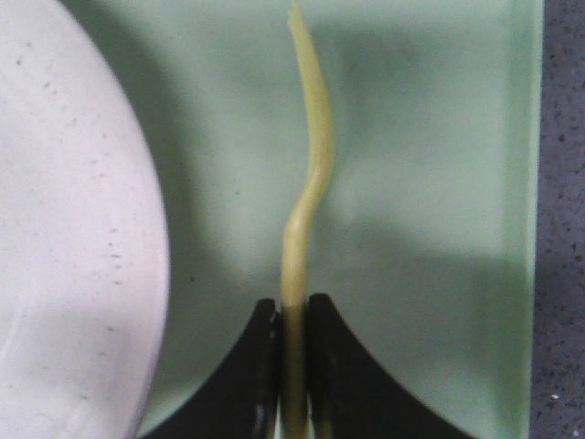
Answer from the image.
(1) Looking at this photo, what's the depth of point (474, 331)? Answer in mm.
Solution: roughly 148 millimeters
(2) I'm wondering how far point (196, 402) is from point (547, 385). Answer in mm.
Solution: roughly 135 millimeters
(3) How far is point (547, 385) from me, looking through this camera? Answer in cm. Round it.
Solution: roughly 15 centimeters
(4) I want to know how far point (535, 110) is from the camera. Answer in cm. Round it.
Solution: roughly 15 centimeters
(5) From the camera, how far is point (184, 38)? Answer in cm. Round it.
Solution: roughly 14 centimeters
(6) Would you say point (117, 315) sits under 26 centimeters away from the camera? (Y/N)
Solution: Y
